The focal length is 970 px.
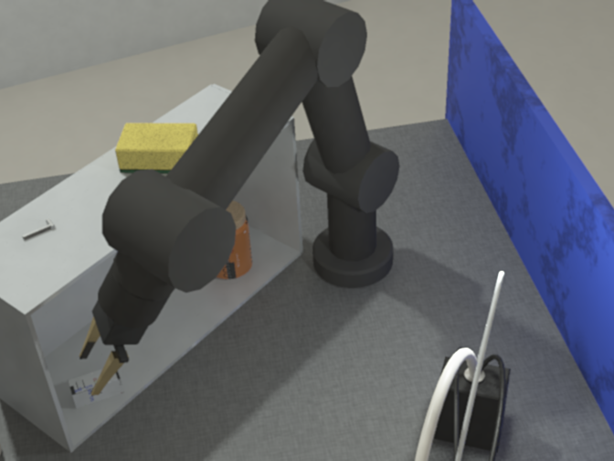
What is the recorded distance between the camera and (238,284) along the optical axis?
1.50 meters

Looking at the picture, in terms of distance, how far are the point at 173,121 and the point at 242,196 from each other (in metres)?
0.22

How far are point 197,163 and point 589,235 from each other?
20.78 inches

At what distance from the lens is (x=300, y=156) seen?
175.7 centimetres

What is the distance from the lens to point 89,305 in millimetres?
1438

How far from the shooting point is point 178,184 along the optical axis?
3.301 feet

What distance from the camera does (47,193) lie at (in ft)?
4.21

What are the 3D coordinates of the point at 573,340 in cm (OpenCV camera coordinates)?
(36.9, 15.3, 135.6)

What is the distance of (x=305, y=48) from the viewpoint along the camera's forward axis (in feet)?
3.78

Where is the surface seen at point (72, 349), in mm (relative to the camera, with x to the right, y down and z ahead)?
(-343, 174, 1412)

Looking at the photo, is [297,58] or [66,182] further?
[66,182]

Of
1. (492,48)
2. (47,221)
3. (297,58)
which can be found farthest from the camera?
(492,48)

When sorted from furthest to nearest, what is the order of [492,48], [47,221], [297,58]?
[492,48] → [47,221] → [297,58]

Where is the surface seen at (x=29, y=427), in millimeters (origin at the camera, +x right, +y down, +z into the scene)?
(-378, 268, 1314)

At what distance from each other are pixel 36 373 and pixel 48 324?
0.635 feet

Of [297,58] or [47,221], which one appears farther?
[47,221]

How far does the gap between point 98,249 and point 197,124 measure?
0.28 m

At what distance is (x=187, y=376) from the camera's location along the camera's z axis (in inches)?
54.00

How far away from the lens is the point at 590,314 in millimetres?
1280

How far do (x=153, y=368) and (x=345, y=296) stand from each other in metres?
0.31

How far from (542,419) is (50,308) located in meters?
0.69

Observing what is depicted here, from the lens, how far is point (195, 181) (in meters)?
1.01
